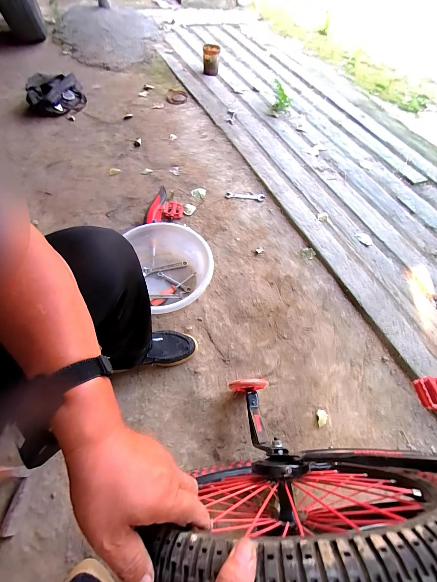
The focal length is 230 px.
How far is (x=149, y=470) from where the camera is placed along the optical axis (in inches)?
8.63

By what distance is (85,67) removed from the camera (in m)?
1.807

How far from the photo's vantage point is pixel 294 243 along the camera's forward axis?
953mm

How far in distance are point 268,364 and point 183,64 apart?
226.5 cm

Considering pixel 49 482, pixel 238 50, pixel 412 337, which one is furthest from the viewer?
pixel 238 50

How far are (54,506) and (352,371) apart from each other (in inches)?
33.96

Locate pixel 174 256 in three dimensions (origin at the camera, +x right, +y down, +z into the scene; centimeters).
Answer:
(-17.1, -13.5, 91.2)

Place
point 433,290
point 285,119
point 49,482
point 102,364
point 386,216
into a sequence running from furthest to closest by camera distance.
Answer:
point 285,119
point 386,216
point 433,290
point 49,482
point 102,364

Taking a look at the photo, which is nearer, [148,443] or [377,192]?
[148,443]

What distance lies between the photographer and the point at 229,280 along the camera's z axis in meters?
0.864

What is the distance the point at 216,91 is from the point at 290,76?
19.59 inches

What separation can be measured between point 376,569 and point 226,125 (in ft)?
5.262

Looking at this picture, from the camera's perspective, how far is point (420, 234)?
3.281 feet

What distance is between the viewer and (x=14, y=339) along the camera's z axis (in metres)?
0.219

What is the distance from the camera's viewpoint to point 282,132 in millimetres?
1266

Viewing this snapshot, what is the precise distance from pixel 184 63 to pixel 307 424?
242.1 cm

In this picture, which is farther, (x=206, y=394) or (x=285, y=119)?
(x=285, y=119)

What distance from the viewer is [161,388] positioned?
0.689m

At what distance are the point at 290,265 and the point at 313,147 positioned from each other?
72.9 cm

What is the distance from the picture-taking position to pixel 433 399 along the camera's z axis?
0.536m

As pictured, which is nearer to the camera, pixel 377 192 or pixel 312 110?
pixel 377 192

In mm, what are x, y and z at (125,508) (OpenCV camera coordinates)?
(-77, 182, 194)

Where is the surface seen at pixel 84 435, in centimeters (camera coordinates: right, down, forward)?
(-11.8, 12.8, 20.5)
